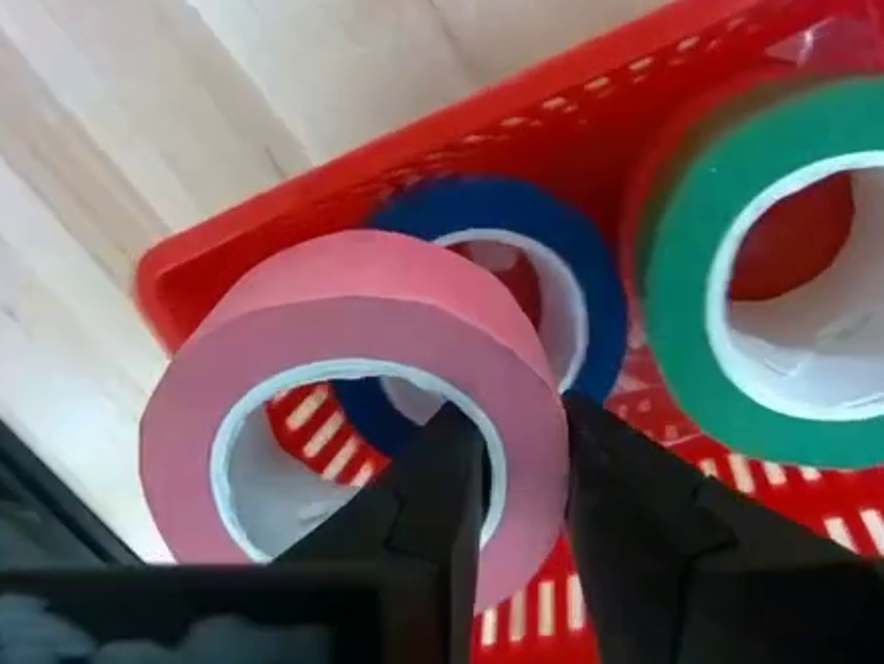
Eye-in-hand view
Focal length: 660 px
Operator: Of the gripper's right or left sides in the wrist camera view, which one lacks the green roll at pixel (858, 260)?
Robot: left
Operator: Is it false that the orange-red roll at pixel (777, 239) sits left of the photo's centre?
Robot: yes
